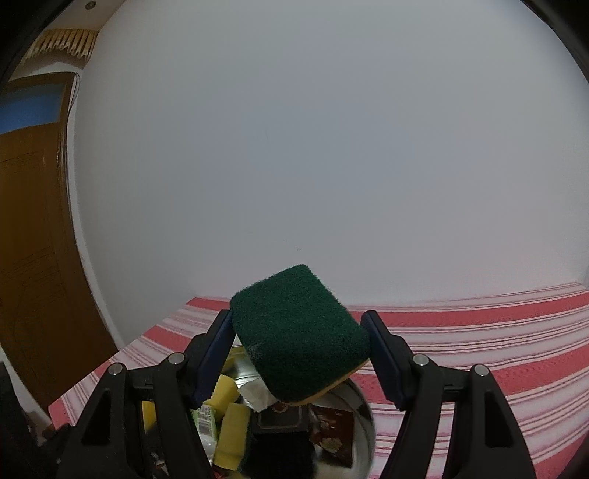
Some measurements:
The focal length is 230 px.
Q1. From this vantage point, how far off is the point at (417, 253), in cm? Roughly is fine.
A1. ~41 cm

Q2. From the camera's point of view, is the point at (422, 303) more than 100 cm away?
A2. no

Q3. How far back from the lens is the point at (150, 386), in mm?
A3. ~57 mm

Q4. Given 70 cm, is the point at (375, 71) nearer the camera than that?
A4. yes

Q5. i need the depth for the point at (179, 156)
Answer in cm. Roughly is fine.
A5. ~53 cm

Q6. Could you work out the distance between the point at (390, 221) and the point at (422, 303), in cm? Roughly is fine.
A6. ~19 cm

